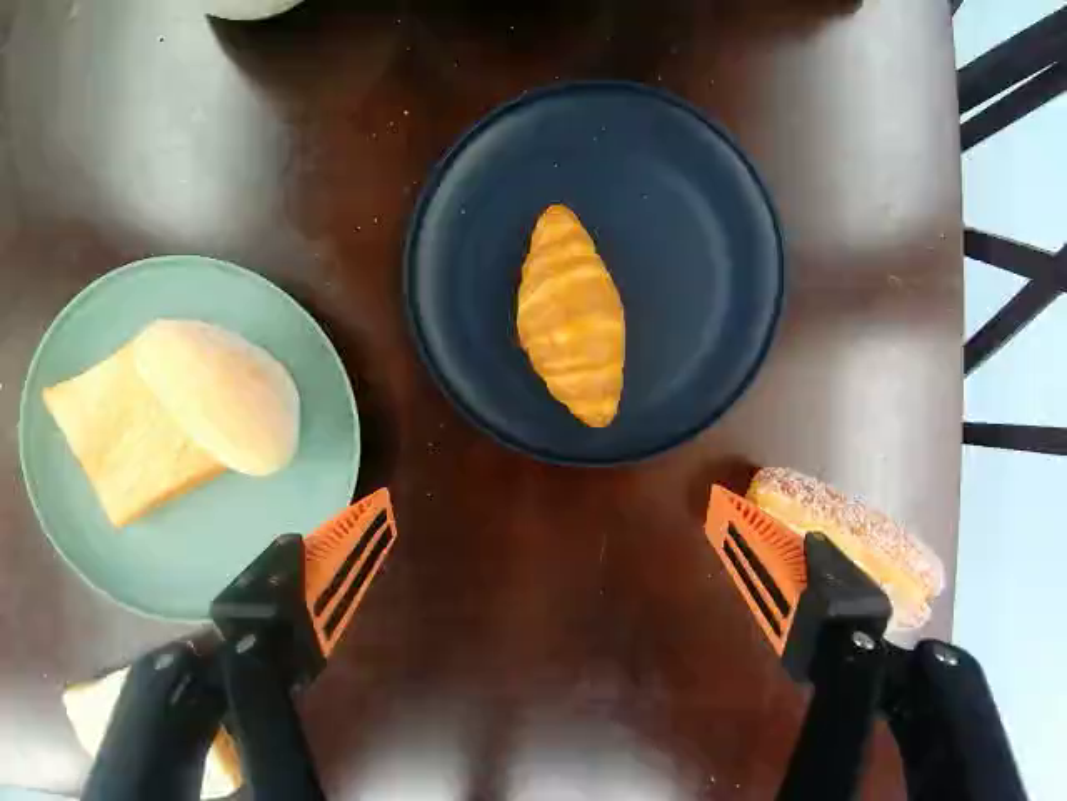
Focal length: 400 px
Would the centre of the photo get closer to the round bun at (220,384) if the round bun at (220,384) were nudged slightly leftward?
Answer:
no
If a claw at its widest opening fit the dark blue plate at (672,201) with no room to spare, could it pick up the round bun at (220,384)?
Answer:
yes
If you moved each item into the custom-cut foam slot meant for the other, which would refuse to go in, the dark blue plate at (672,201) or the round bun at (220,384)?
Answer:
the dark blue plate
